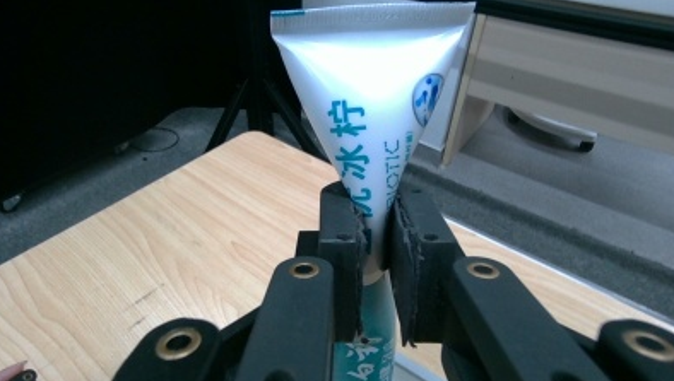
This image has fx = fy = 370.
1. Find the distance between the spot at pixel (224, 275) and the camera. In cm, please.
37.8
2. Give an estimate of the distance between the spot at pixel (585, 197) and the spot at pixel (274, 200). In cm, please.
143.0
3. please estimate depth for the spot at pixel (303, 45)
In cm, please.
8.1
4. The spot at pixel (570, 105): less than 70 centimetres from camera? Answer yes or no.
No
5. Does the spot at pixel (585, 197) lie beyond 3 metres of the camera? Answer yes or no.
No
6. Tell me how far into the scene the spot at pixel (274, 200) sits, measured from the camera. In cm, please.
46.8
